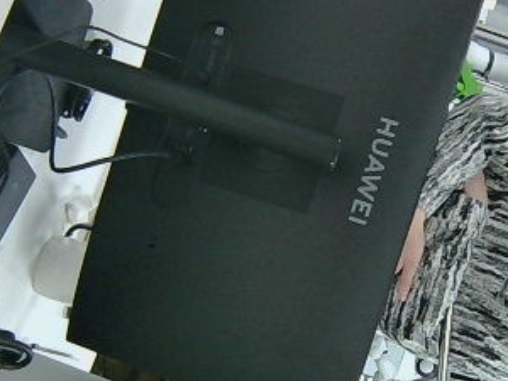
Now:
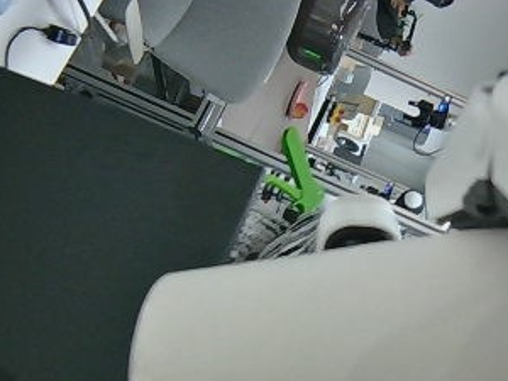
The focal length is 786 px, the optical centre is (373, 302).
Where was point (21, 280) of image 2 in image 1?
[337, 30]
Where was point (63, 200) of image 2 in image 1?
out of view
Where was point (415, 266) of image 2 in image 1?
out of view
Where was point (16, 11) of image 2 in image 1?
out of view
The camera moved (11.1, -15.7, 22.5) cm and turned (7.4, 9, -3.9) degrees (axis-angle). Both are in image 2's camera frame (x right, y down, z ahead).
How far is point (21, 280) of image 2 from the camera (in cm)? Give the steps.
In image 1: (337, 30)
Lens distortion: small
Without the rotation = (337, 30) rotated by (-7.4, -9, 3.9) degrees = (230, 130)
Parallax in x = 230 - 21 = 209 px
Pixels from centre = 230 - 373 = -143 px
Depth = (focal length * move right - pixels from centre * move ahead) / parallax = (786 * 11.1 - (-143) * 22.5) / 209 = (8724.6 - (-3217.5)) / 209 = 11942.1 / 209 = 57.1 cm
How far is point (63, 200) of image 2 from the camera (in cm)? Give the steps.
In image 1: out of view, so can't triangulate
Depth ≈ 57.6 cm
